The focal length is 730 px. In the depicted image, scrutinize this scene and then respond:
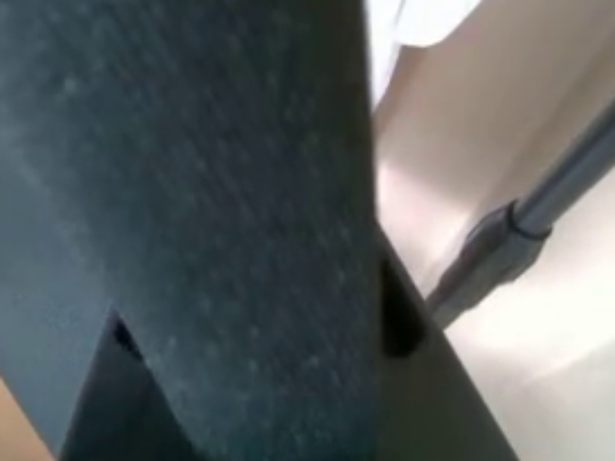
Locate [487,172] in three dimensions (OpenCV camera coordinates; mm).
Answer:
(187, -64, 809)

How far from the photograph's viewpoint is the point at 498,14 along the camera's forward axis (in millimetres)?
703

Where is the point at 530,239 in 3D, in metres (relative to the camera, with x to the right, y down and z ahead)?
(0.107, 0.003, 0.380)

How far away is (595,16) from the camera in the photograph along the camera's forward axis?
1.960ft

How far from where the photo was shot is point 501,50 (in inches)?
28.29

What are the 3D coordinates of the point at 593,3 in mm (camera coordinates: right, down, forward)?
(221, -179, 593)

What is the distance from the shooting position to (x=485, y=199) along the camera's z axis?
84.0 cm

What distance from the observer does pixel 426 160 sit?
0.901 meters

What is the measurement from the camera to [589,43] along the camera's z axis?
616 millimetres

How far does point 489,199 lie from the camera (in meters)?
0.822

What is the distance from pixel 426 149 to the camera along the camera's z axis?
0.891 meters

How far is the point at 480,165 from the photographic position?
808mm
